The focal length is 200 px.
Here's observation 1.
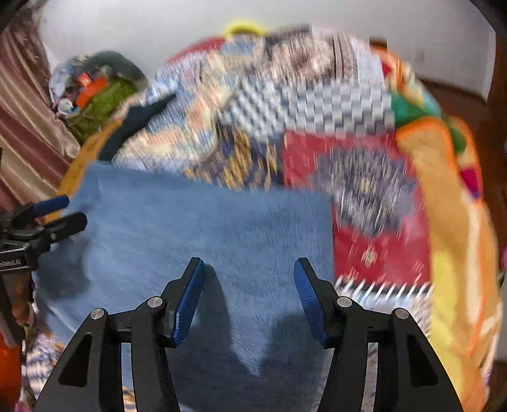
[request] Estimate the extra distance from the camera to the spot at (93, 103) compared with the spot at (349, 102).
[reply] Roughly 0.753 meters
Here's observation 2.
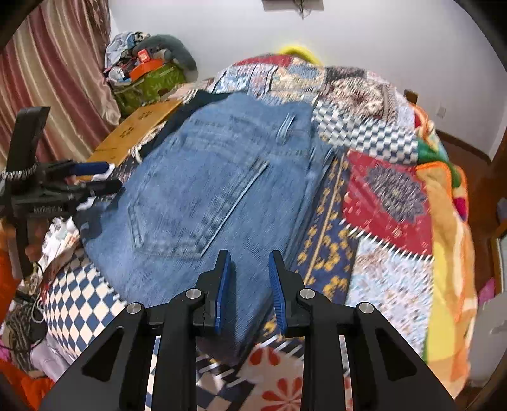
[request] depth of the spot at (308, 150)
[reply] Roughly 0.205 meters
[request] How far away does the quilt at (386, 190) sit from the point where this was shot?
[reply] Roughly 0.248 meters
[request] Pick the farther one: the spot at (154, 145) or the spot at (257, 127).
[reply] The spot at (154, 145)
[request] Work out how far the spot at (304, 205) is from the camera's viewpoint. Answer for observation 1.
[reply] Roughly 0.161 meters
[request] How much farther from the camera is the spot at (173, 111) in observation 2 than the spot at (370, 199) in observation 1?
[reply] 0.535 meters
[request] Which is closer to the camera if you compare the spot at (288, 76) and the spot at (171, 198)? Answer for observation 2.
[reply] The spot at (171, 198)
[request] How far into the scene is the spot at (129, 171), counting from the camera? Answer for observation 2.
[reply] Roughly 0.434 meters
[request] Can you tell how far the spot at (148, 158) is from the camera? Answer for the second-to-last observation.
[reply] Roughly 0.242 meters
